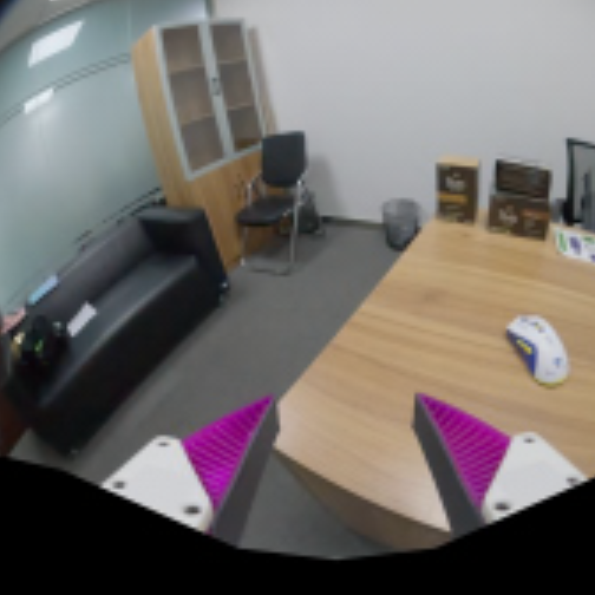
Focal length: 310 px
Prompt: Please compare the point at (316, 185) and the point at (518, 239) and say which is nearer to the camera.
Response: point at (518, 239)

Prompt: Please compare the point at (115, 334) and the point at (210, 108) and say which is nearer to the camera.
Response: point at (115, 334)

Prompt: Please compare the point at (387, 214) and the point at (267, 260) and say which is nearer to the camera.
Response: point at (387, 214)

